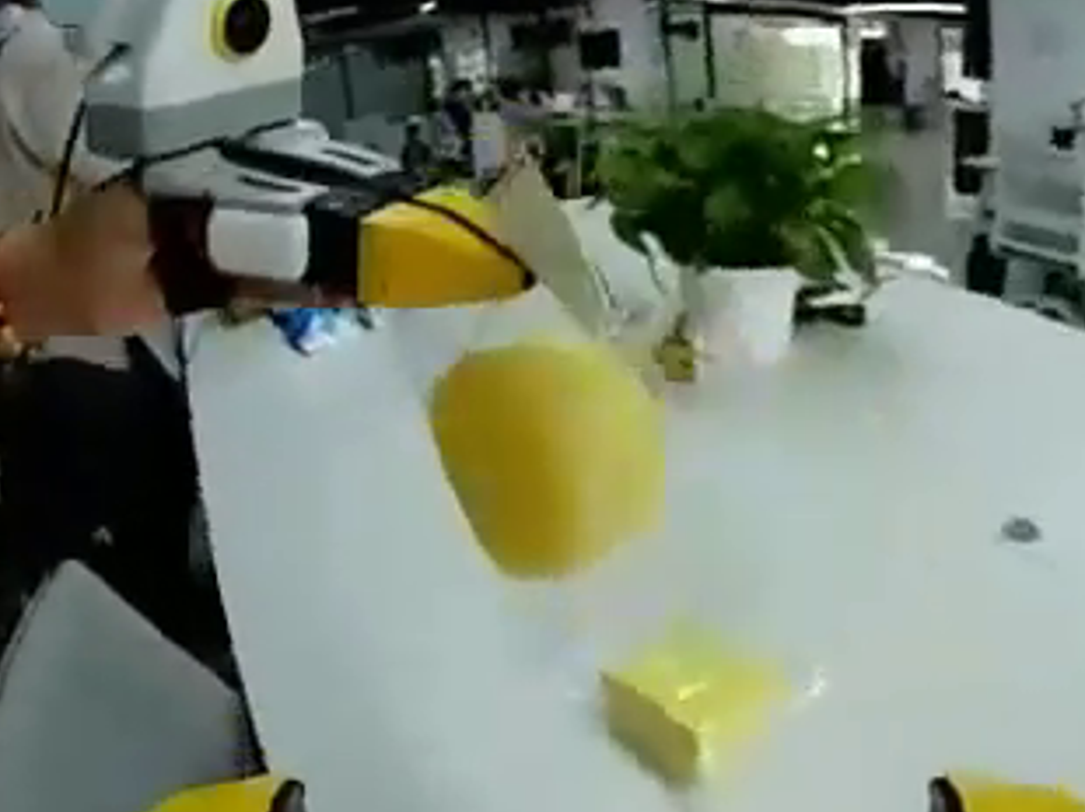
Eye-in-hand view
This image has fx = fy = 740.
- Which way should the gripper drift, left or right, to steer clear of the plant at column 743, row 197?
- Left
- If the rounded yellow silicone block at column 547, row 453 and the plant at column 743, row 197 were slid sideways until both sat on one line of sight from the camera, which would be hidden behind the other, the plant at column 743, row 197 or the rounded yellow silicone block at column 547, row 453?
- The plant
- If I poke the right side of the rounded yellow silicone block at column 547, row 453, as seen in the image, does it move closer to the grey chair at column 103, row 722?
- Yes
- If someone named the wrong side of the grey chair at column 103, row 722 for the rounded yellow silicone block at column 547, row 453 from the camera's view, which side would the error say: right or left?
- Left
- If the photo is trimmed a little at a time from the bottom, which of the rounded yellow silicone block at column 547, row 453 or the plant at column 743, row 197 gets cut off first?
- The rounded yellow silicone block
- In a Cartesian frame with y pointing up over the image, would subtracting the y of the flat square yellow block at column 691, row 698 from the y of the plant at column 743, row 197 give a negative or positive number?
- Positive
